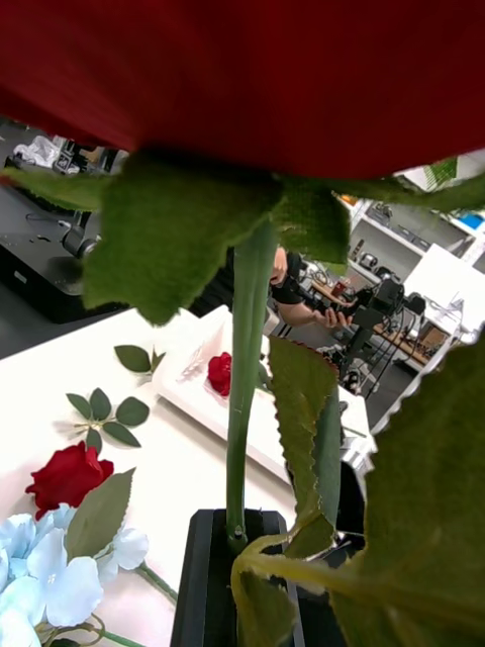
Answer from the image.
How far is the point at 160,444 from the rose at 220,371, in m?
Approximately 0.195 m.

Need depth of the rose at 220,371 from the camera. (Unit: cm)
Approximately 73.1 cm.

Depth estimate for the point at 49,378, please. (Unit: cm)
Approximately 56.8 cm.

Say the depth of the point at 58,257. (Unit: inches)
Approximately 89.0 in.

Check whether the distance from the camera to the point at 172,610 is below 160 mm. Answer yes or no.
No.

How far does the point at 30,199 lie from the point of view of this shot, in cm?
Approximately 316.4 cm.

